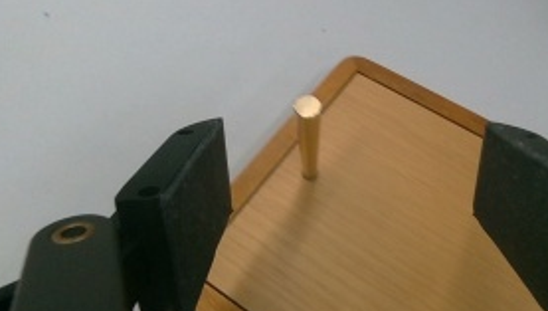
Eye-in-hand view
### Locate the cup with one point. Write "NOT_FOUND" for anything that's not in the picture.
NOT_FOUND

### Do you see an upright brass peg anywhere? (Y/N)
Y

